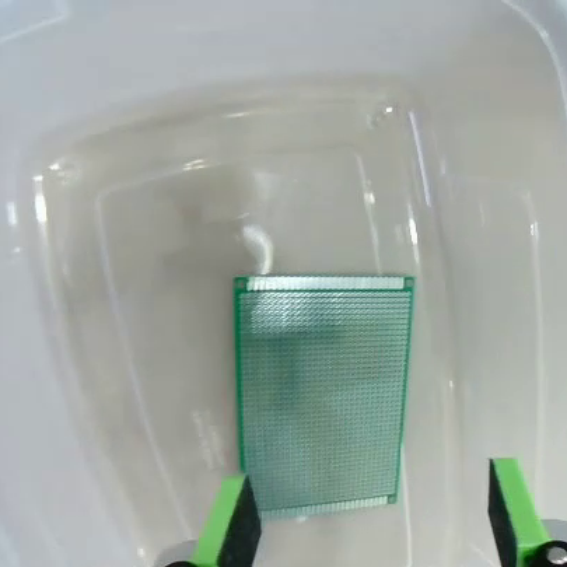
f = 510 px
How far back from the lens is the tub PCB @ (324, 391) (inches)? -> 9.2
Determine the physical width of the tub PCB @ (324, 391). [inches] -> 3.2
